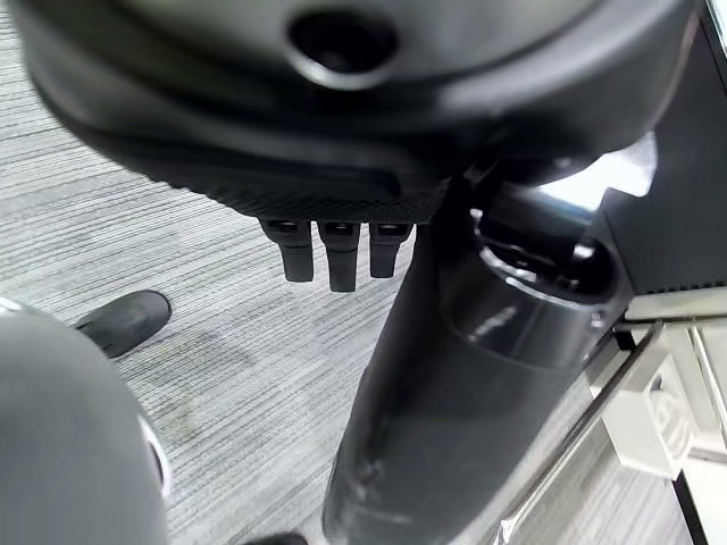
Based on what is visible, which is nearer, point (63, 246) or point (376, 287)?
point (63, 246)

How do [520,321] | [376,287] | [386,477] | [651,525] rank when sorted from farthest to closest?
[651,525]
[376,287]
[386,477]
[520,321]

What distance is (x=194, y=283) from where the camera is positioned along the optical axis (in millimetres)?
568

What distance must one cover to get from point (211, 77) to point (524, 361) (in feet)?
0.23

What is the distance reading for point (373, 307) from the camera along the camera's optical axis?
72.4 cm

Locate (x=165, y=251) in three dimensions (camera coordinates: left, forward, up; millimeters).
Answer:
(342, 553, 55)

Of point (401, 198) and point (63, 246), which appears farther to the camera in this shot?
point (63, 246)

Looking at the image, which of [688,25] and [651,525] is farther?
[651,525]

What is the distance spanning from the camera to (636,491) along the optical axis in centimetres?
108.2

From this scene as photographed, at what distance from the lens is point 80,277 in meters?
0.50

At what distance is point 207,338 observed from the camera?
0.57m

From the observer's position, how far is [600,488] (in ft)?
3.30

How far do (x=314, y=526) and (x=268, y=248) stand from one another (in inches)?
19.88

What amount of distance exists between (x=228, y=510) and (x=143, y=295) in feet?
1.20

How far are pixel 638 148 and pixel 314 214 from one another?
2.72 inches

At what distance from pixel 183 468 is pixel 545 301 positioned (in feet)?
2.09

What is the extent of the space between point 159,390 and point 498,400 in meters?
0.60

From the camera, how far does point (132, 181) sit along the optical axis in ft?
1.78

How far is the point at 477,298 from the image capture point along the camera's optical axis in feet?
0.22

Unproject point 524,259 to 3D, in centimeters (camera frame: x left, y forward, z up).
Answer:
(-2.9, 7.0, 0.5)

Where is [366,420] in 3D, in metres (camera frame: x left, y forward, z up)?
(0.004, 0.092, -0.036)

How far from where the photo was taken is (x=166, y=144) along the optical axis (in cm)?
5.4

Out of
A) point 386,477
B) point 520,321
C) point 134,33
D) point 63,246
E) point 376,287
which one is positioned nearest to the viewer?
point 134,33
